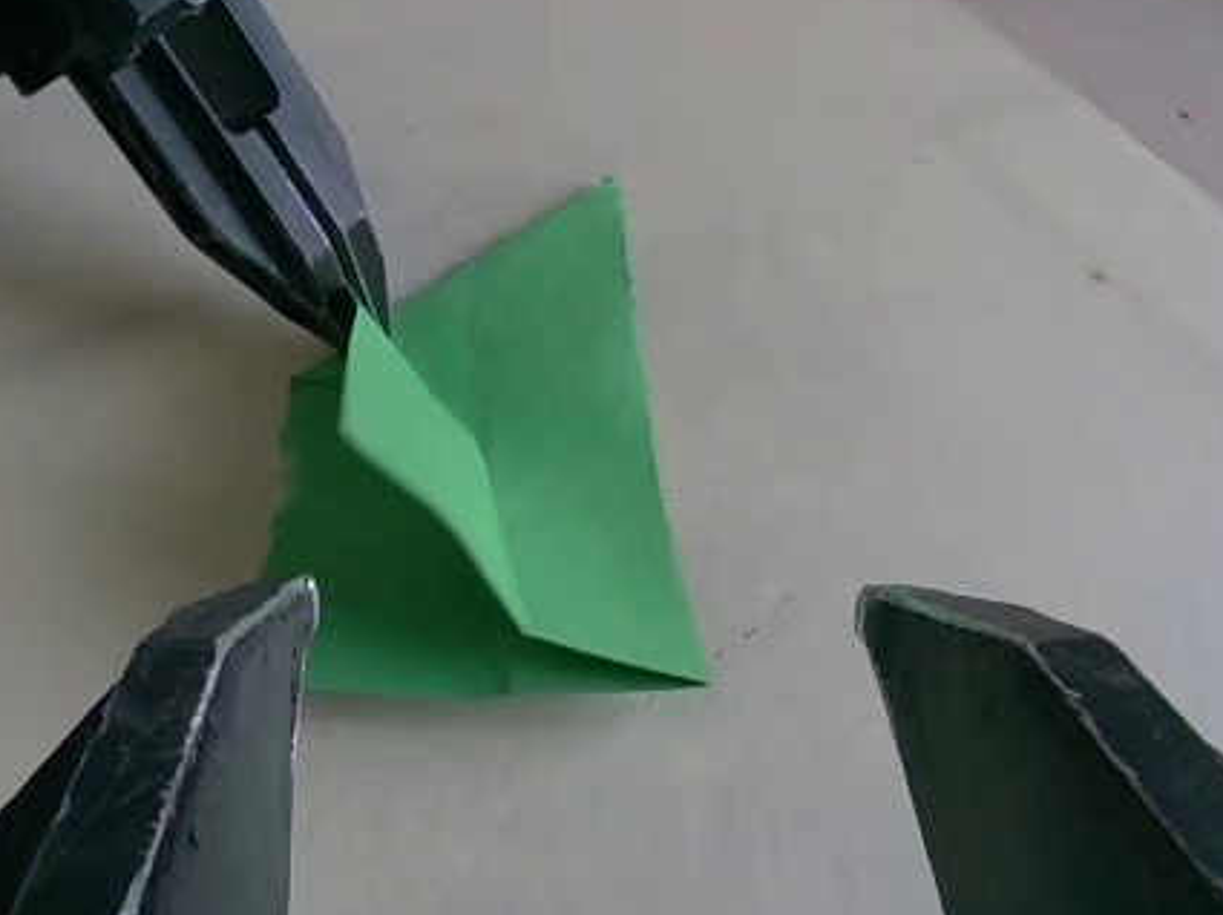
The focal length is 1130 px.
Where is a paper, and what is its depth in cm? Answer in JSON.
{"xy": [473, 516], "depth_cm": 18.3}
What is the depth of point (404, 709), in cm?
17.5
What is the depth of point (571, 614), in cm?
18.7
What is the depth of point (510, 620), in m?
0.18
